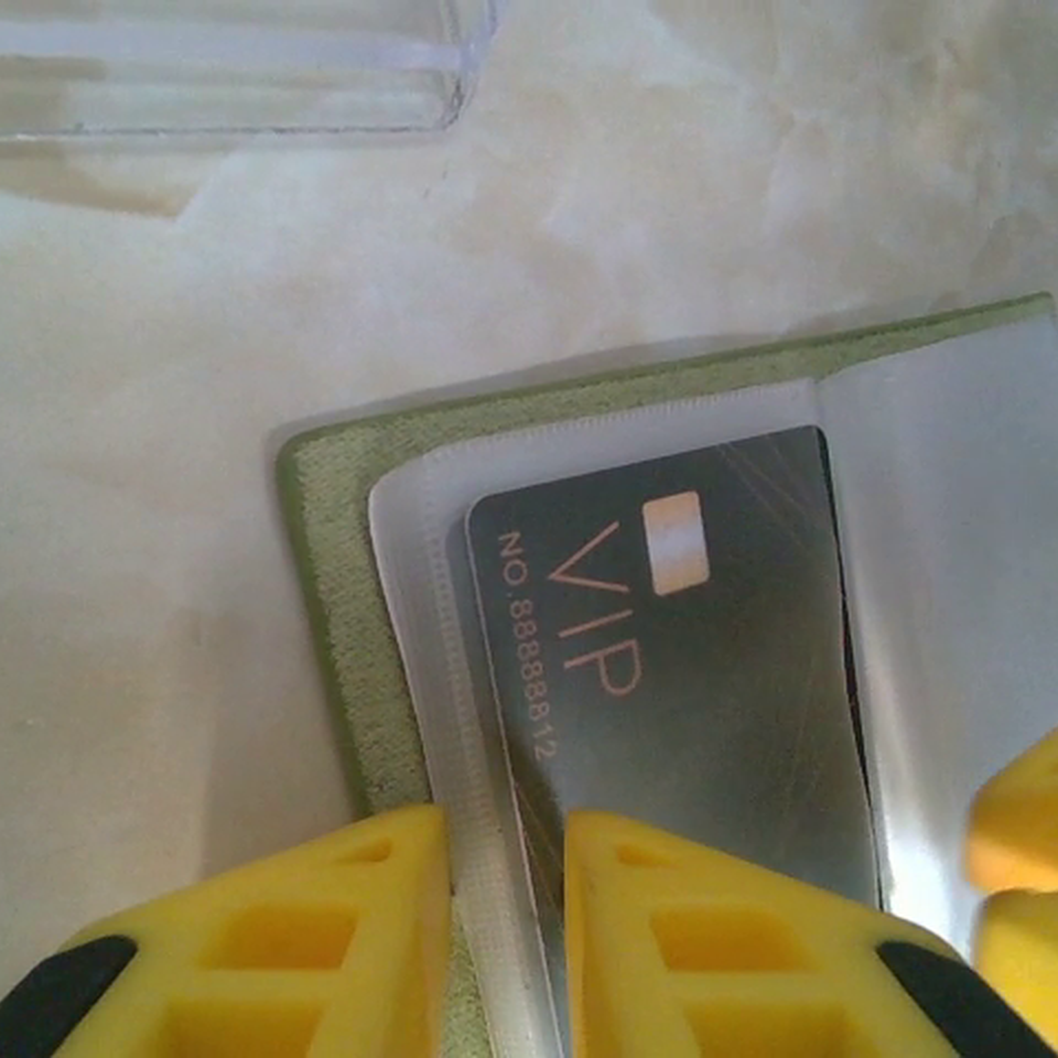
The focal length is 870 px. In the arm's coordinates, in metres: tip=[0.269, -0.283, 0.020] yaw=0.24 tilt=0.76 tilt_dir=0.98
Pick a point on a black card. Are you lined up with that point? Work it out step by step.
Black card: at (660, 596)
Where the gripper would land if it went straight down: (504, 852)
Error right in the picture ≈ 0.018 m
Error up in the picture ≈ 0.027 m
Picture right, in the arm's axes = (cos(yaw), sin(yaw)) = (cos(0.24), sin(0.24)) = (0.971, 0.238)
Picture up, in the arm's axes = (-sin(yaw), cos(yaw)) = (-0.238, 0.971)
Move = error right × picture right + error up × picture up = 0.018 × (0.971, 0.238) + 0.027 × (-0.238, 0.971) = (0.011, 0.031) m
Target = tip + move = (0.269, -0.283) + (0.011, 0.031) = (0.280, -0.252) m
Length of the move = √(0.011² + 0.031²) = 0.033 m
Lined up (within 0.02 m)? 0.033 ≥ 0.02, so no
